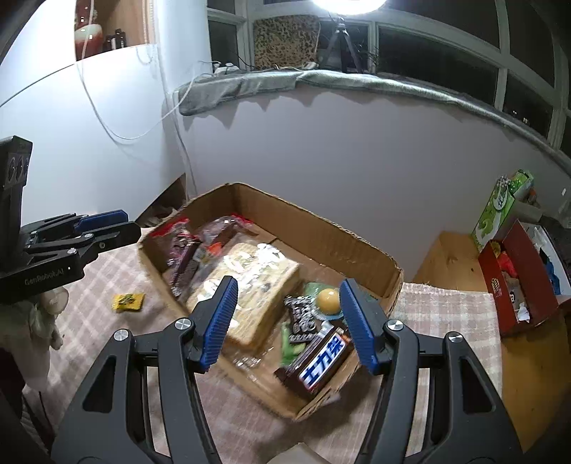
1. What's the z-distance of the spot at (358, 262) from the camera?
approx. 0.225 m
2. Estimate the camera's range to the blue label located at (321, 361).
approx. 0.158 m
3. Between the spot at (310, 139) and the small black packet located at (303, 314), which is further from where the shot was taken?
the spot at (310, 139)
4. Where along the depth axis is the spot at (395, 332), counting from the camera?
approx. 0.068 m
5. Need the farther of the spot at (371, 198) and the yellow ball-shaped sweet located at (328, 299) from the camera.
the spot at (371, 198)
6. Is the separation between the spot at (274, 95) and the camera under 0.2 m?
no
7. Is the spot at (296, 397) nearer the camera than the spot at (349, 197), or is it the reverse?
the spot at (296, 397)
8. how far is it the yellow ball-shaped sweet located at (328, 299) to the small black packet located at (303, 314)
approx. 0.028 m
